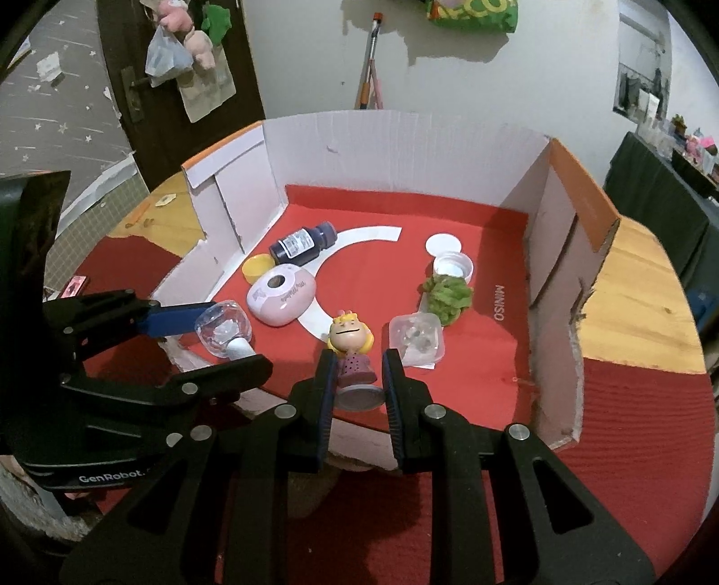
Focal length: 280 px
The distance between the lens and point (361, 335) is 12 cm.
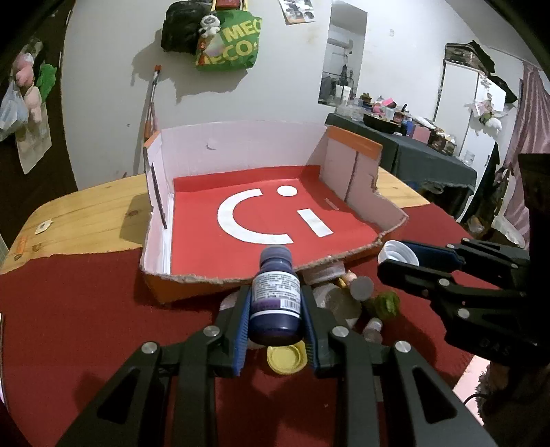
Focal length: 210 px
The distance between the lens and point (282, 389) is 13 cm.
